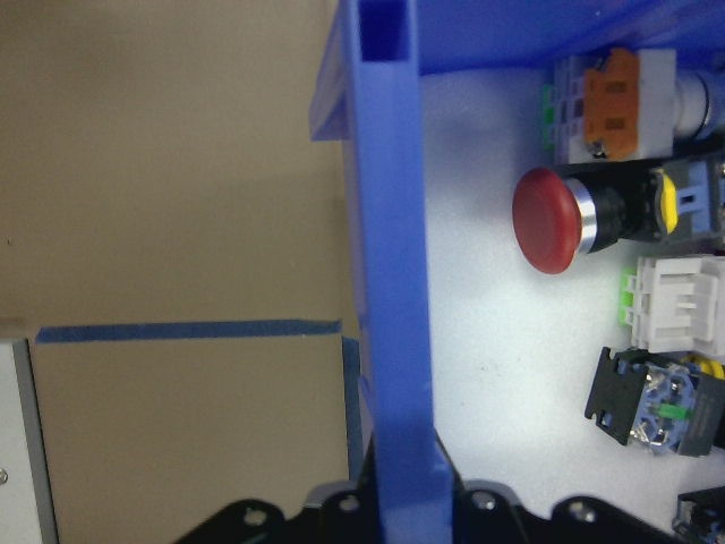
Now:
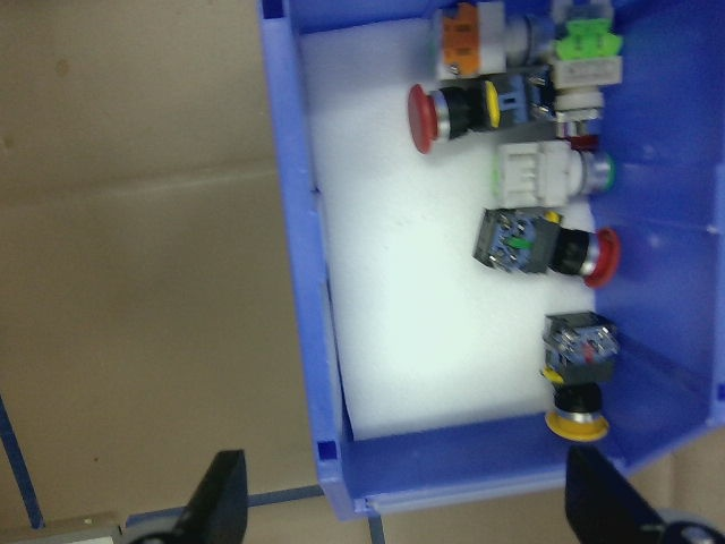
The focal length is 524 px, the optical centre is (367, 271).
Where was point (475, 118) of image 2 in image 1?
moved
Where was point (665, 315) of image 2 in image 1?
out of view
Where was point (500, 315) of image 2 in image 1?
hidden
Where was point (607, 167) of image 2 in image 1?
out of view
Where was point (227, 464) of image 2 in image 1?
on the gripper
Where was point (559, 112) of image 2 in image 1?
out of view
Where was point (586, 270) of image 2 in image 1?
out of view
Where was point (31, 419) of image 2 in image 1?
out of view
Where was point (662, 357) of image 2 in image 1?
out of view
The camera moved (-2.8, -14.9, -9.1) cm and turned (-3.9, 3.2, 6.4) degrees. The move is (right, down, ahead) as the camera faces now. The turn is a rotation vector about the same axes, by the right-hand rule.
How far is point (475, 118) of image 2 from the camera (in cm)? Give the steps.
Same point in image 1: it moved, so can't triangulate
Estimated depth ≈ 28.7 cm
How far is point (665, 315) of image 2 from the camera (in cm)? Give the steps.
Same point in image 1: out of view, so can't triangulate
Estimated depth ≈ 27.8 cm
